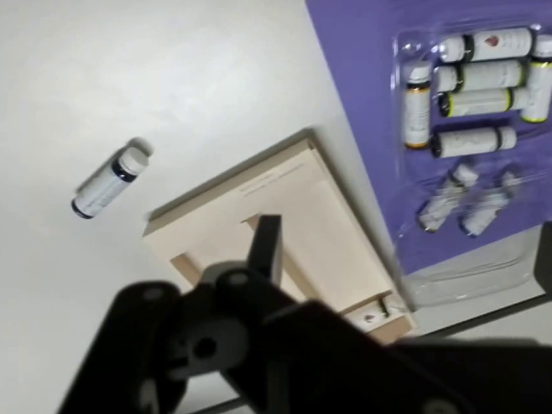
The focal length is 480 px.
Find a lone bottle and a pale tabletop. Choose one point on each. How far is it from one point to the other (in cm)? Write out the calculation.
Lone bottle: pixel (103, 188), depth ≈ 42.9 cm
Pale tabletop: pixel (15, 309), depth ≈ 50.6 cm
Offset across the image ≈ 18.2 cm
Depth offset = 50.6 - 42.9 = 7.7 cm
Distance = sqrt(offset across the image^2 + depth offset^2) = sqrt(18.2^2 + 7.7^2) = 19.8 cm
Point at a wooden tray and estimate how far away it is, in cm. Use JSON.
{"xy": [330, 224], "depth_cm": 51.2}
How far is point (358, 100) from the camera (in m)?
0.444
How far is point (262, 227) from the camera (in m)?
0.146
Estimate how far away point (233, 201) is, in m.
0.448
